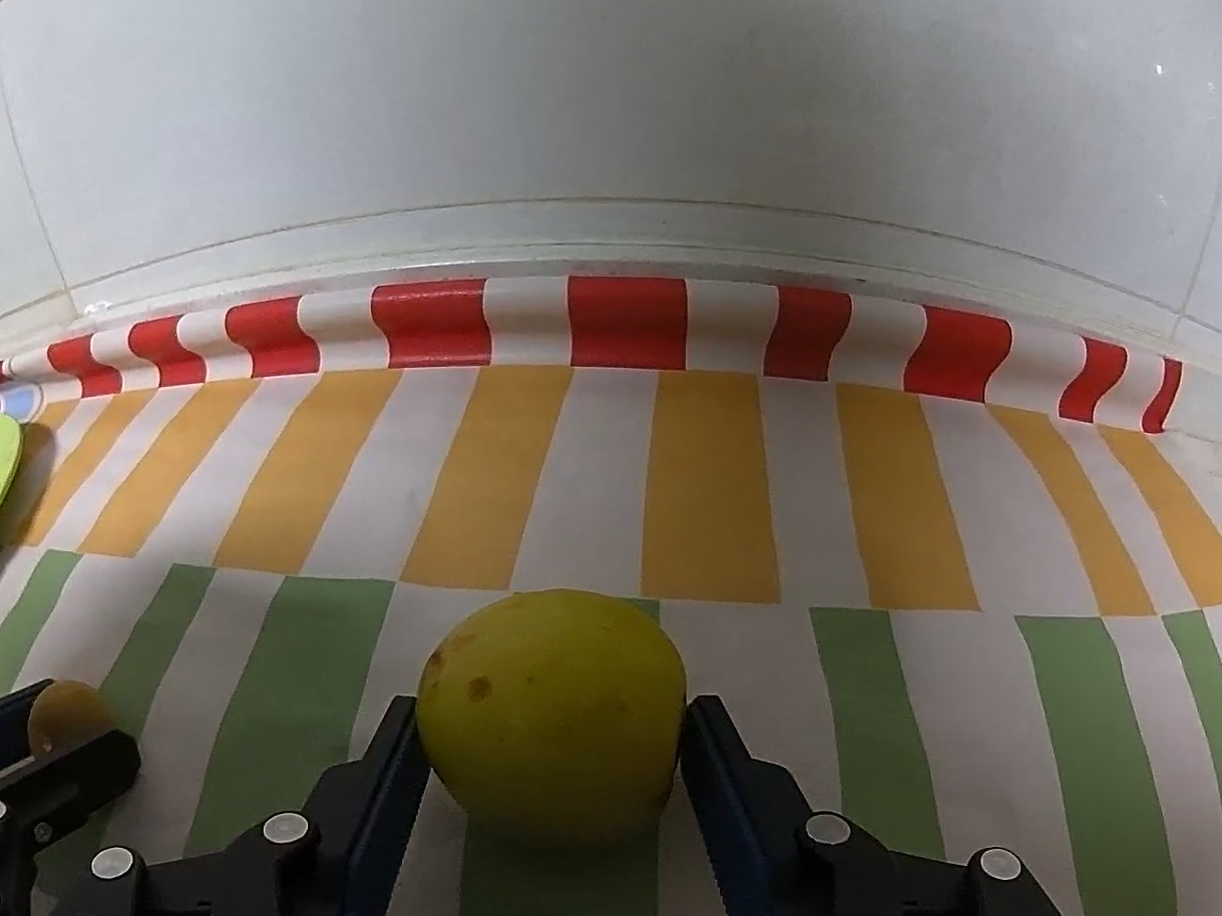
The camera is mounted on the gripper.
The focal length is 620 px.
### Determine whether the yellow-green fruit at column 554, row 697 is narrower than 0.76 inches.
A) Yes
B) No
B

